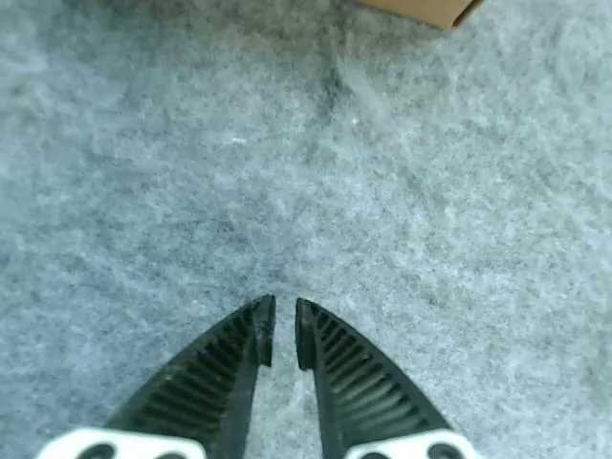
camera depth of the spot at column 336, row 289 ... 132 mm.
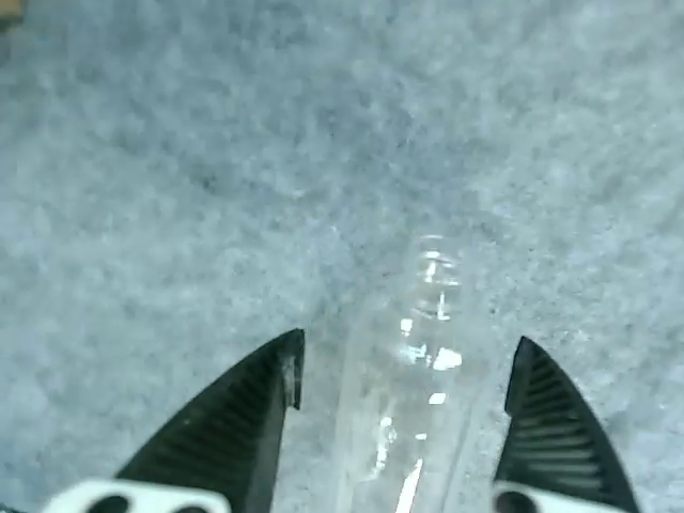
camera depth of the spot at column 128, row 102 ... 128 mm.
